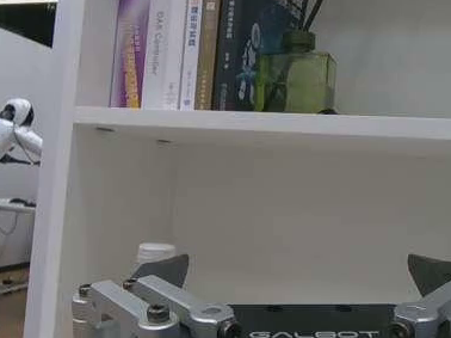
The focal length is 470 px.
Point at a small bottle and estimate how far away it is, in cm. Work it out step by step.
Position in the image: (295, 78)
Endpoints: (260, 69), (335, 74)
Span in the image = sqrt((335 - 260)^2 + (74 - 69)^2) = 75 px
Real span: about 9.0 cm
Distance = focal length * real span / span in the image = 470 * 9.0 / 75 = 56.4 cm
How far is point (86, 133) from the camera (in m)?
0.526
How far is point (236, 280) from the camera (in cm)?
68.9
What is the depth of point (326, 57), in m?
0.539
